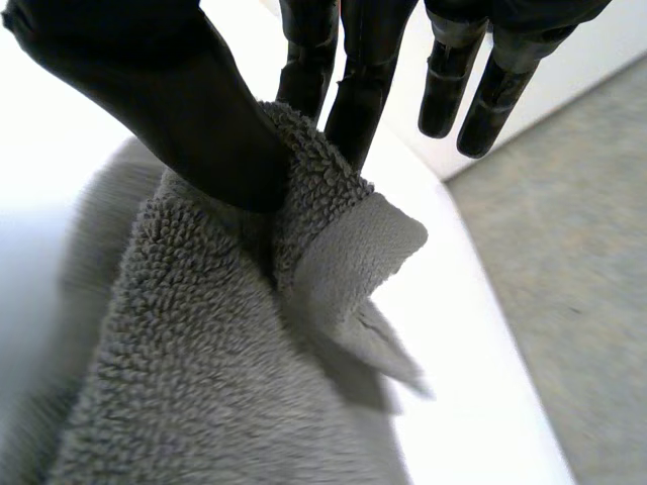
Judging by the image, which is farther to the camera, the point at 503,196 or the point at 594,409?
the point at 503,196

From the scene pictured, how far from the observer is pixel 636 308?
21.35 inches

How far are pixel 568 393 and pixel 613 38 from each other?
0.569 meters

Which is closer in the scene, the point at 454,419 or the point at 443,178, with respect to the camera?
the point at 454,419

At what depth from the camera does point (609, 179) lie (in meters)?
0.636

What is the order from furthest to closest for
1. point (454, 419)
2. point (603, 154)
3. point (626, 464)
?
1. point (603, 154)
2. point (626, 464)
3. point (454, 419)

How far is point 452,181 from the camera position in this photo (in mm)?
856

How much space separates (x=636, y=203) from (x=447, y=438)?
1.664 feet

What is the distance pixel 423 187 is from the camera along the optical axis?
68.7 cm

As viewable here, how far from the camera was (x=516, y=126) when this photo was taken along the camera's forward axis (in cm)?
77.4

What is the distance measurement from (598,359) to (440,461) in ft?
1.270

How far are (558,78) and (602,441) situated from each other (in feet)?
1.905

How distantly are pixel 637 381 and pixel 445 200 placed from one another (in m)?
0.405

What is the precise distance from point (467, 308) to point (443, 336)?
0.130 meters

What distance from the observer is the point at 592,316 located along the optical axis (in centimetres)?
57.5

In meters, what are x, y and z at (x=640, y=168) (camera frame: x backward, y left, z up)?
(-0.610, -0.496, 0.110)

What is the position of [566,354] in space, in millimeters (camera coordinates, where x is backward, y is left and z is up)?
(-578, -361, -168)

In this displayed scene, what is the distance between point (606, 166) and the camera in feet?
2.123

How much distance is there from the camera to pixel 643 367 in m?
0.512

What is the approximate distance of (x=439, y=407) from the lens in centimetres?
34.2

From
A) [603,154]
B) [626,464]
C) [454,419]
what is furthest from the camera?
[603,154]

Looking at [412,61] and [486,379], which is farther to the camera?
[412,61]

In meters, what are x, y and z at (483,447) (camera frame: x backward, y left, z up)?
(-0.370, -0.153, -0.195)
